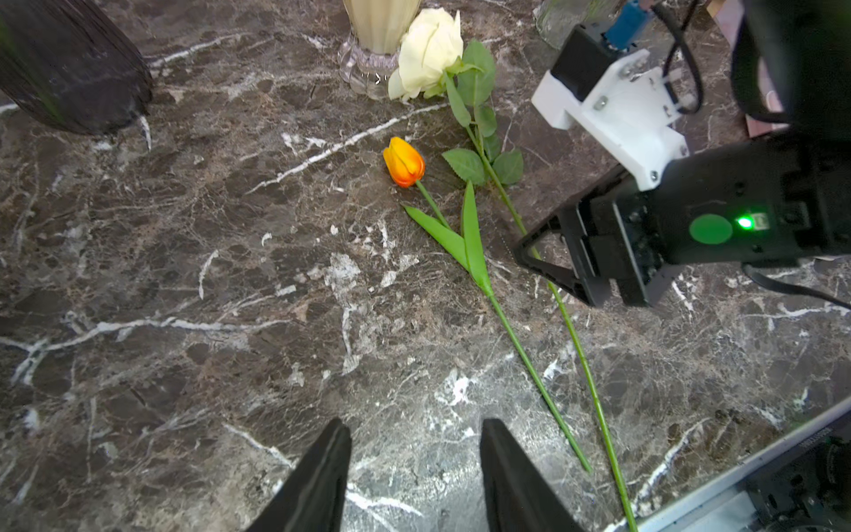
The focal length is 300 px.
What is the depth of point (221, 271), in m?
0.27
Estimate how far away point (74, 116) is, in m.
0.26
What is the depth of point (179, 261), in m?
0.26
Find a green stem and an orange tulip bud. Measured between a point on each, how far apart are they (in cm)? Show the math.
Green stem: pixel (545, 394), depth: about 27.5 cm
Orange tulip bud: pixel (406, 165), depth: about 28.4 cm
Offset in the image plane: about 23.9 cm
Depth offset = 28.4 - 27.5 = 0.9 cm
Distance = sqrt(offset in the image plane^2 + depth offset^2) = sqrt(23.9^2 + 0.9^2) = 23.9 cm
